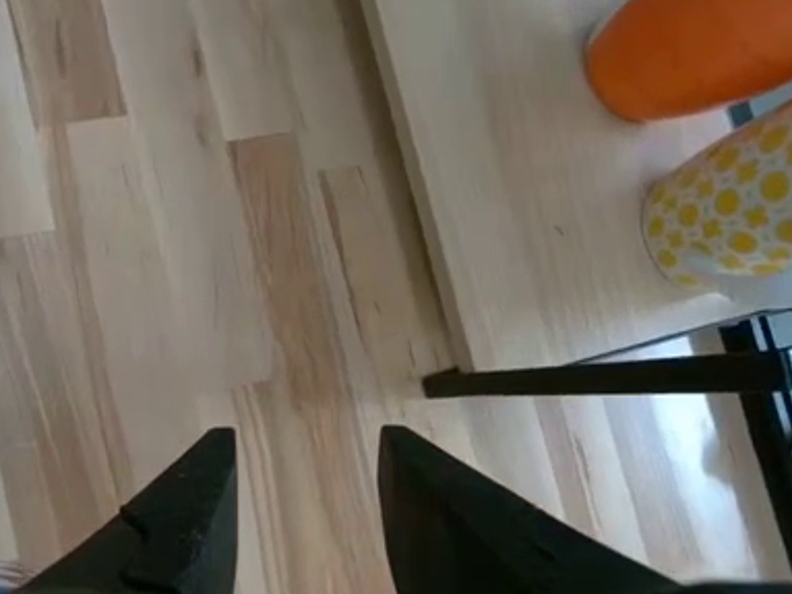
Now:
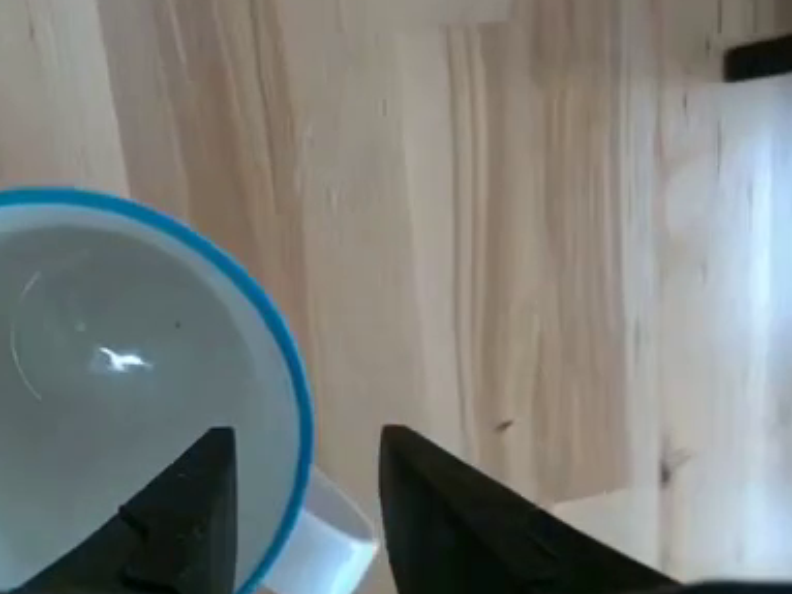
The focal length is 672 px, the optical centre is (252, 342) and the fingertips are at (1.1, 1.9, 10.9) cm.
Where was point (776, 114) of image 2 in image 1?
[467, 418]
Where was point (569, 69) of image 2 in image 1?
[319, 400]
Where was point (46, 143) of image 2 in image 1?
out of view
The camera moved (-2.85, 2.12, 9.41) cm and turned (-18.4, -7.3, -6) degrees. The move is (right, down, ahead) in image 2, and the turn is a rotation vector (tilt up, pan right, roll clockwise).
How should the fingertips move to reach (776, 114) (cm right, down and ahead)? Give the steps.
Same point in image 1: (467, 418)
Lens distortion: small
Corrected for the turn = (467, 418) rotated by (18.4, 7.3, 6) degrees = (571, 227)
Shift in x = 571 - 776 = -205 px
Pixels from centre = 571 - 252 = 319 px
Depth = (focal length × move right - pixels from centre × move ahead) / shift = (672 × (-2.85) - 319 × 9.41) / (-205) = (-1915.2 - 3001.79) / (-205) = -4916.99 / (-205) = 24.0 cm
Right of the camera ≈ 19.0 cm
Down from the camera ≈ -8.2 cm
From the fingertips = (right, down, depth) - fingertips = (19.0, -8.2, 24.0) - (1.1, 1.9, 10.9) = (17.9, -10.1, 13.1) cm
Between the fingers? no
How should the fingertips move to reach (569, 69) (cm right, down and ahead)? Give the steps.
Same point in image 1: (319, 400)
Lens distortion: small
Corrected for the turn = (319, 400) rotated by (18.4, 7.3, 6) degrees = (415, 192)
Shift in x = 415 - 569 = -154 px
Pixels from centre = 415 - 252 = 163 px
Depth = (focal length × move right - pixels from centre × move ahead) / shift = (672 × (-2.85) - 163 × 9.41) / (-154) = (-1915.2 - 1533.83) / (-154) = -3449.03 / (-154) = 22.4 cm
Right of the camera ≈ 10.7 cm
Down from the camera ≈ -9.2 cm
From the fingertips = (right, down, depth) - fingertips = (10.7, -9.2, 22.4) - (1.1, 1.9, 10.9) = (9.6, -11.1, 11.5) cm
Between the fingers? no
